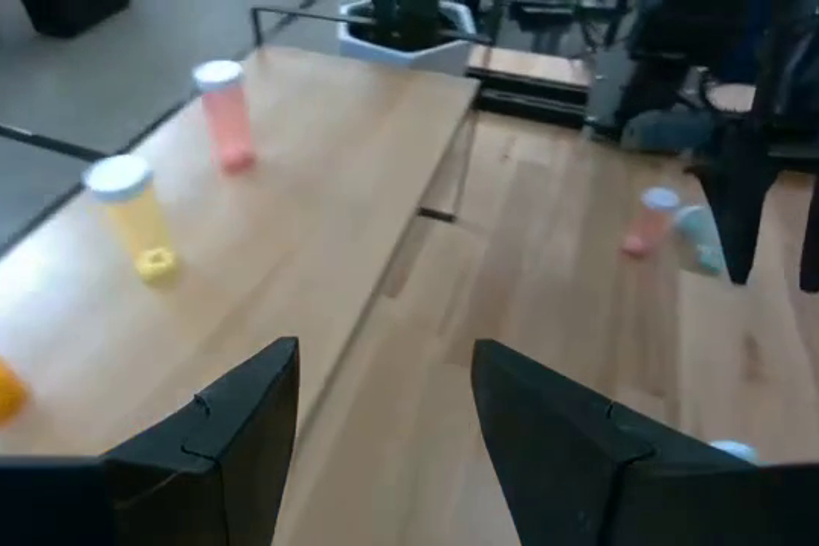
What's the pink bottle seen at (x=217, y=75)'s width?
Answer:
0.024 m.
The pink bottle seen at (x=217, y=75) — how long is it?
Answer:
0.064 m.
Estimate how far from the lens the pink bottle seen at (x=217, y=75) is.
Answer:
0.274 m.
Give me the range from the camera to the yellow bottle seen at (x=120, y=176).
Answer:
0.213 m.
